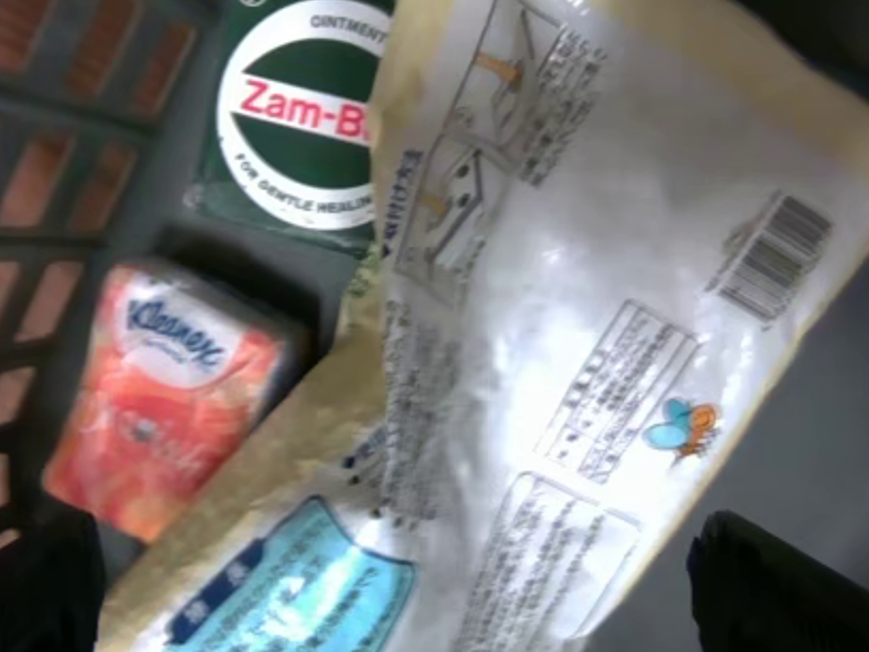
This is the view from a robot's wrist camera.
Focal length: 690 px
Fingertips to the green packet at (284, 180): how far?
4.2 inches
